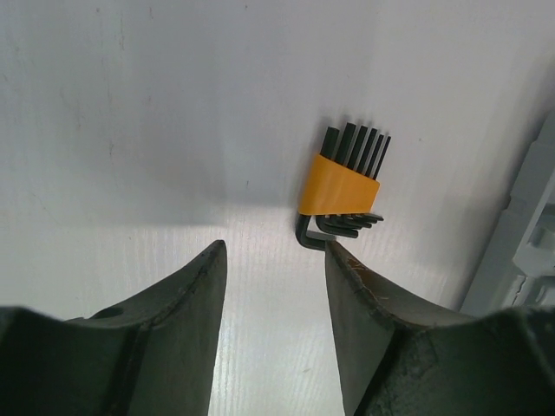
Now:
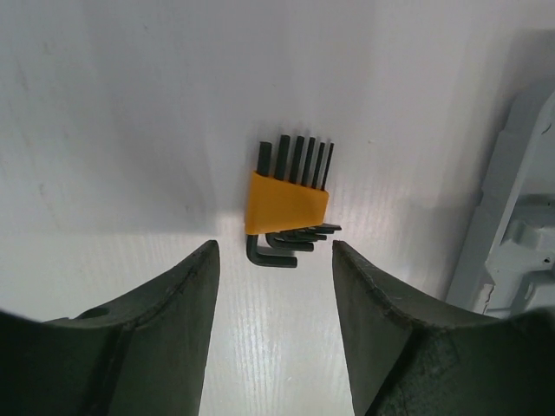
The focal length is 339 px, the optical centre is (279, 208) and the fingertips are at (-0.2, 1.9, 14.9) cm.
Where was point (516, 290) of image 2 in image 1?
[528, 293]
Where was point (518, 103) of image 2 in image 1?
[550, 119]
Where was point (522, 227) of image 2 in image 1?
[542, 232]
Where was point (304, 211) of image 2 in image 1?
[355, 198]
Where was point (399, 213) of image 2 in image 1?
[435, 210]
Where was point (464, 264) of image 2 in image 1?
[488, 262]
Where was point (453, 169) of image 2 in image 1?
[486, 173]
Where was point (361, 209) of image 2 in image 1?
[403, 202]
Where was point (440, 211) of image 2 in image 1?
[470, 211]
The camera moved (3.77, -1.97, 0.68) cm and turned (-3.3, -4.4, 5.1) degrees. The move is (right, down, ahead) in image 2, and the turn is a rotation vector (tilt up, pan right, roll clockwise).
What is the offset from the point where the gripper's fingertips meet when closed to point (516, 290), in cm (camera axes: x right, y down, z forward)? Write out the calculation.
In image 1: (528, 293)
Lens distortion: small
Corrected for the turn = (528, 293) rotated by (3.3, 4.4, -5.1) degrees = (574, 253)
Disparity in x = 574 − 516 = 58 px
Pixels from centre = 574 − 279 = 295 px
Depth = (focal length × move right − pixels from centre × move ahead) ÷ disparity = (339 × 3.77 − 295 × 0.68) ÷ 58 = (1278.03 − 200.6) ÷ 58 = 1077.43 ÷ 58 = 18.6 cm
Right of the camera ≈ 13.2 cm
Down from the camera ≈ 4.6 cm
From the fingertips = (right, down, depth) − fingertips = (13.2, 4.6, 18.6) − (-0.2, 1.9, 14.9) = (13.4, 2.7, 3.7) cm
Would the fingertips close on that exact spot? no
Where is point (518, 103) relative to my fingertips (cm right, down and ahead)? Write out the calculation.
In image 1: (550, 119)
Lens distortion: small
Corrected for the turn = (550, 119) rotated by (3.3, 4.4, -5.1) degrees = (591, 64)
Disparity in x = 591 − 518 = 73 px
Pixels from centre = 591 − 279 = 312 px
Depth = (focal length × move right − pixels from centre × move ahead) ÷ disparity = (339 × 3.77 − 312 × 0.68) ÷ 73 = (1278.03 − 212.16) ÷ 73 = 1065.87 ÷ 73 = 14.6 cm
Right of the camera = (x − centre x) × depth ÷ focal length = (518 − 279) × 14.6 ÷ 339 = 10.3 cm
Down from the camera = (y − centre y) × depth ÷ focal length = (103 − 208) × 14.6 ÷ 339 = -4.5 cm
From the fingertips = (right, down, depth) − fingertips = (10.3, -4.5, 14.6) − (-0.2, 1.9, 14.9) = (10.5, -6.4, -0.3) cm
Would the fingertips close on that exact spot? no
